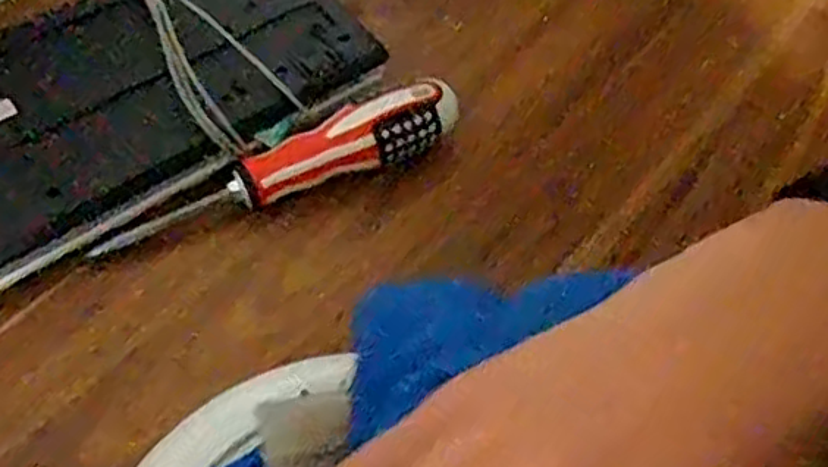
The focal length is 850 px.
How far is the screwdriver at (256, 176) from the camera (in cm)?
39.8
